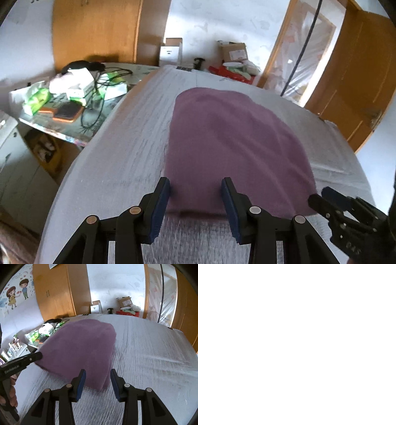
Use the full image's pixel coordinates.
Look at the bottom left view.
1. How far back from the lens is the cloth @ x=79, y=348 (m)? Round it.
0.17 metres or so.
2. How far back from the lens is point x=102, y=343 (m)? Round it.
0.18 metres or so.
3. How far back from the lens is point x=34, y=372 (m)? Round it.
0.18 metres or so.
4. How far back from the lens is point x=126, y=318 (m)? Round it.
0.38 metres or so.
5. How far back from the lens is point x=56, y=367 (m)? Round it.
0.15 metres or so.
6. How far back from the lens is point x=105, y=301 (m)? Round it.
1.13 metres or so.
